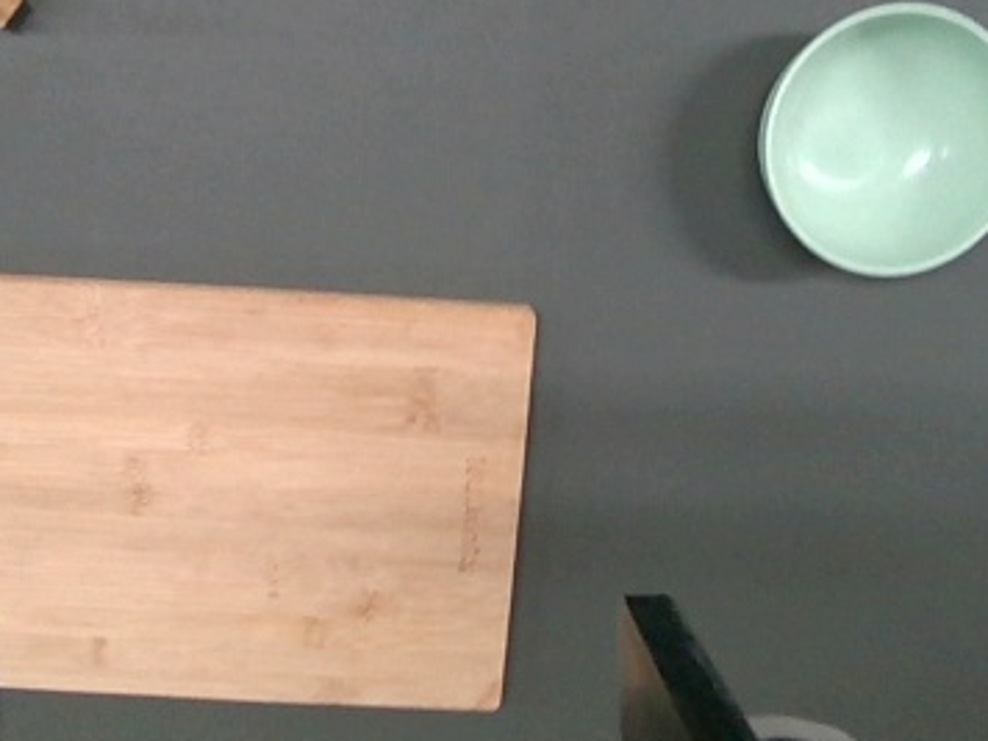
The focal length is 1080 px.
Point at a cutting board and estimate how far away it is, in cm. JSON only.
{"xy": [217, 492], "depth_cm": 60.0}
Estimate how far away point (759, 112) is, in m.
0.58
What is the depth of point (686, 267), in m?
0.60
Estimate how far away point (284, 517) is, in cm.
60.3
